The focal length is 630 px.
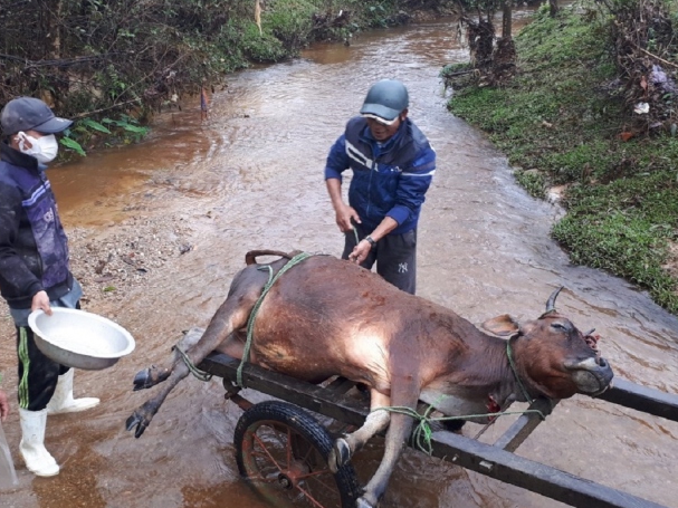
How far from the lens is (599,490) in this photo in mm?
2519

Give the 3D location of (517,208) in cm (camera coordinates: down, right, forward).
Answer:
(-57, 221, 802)

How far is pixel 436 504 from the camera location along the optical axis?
144 inches

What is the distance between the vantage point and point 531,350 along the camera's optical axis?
3202mm

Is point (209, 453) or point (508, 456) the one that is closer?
point (508, 456)

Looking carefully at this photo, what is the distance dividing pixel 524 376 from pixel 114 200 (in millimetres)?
6315

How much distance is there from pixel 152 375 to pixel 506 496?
7.10 ft

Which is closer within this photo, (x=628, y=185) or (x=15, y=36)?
(x=628, y=185)

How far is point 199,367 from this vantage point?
3.45m

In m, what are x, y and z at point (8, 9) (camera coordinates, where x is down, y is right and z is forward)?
(-3.67, -4.96, 9.16)

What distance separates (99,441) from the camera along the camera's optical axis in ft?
13.0

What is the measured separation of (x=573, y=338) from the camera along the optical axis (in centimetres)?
310

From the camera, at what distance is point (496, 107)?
11.6 m

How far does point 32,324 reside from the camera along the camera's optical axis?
120 inches

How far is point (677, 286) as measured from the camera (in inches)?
237

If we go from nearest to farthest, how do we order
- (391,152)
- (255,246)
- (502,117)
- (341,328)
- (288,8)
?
(341,328)
(391,152)
(255,246)
(502,117)
(288,8)

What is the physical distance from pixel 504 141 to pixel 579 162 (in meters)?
1.90

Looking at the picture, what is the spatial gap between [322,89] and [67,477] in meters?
11.6

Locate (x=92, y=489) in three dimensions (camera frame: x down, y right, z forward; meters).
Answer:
(1.39, -1.46, 3.61)

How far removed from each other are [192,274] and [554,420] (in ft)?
11.8

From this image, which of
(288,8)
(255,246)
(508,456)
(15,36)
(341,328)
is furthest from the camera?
(288,8)

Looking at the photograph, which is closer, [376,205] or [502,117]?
[376,205]

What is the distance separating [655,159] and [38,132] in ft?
23.7
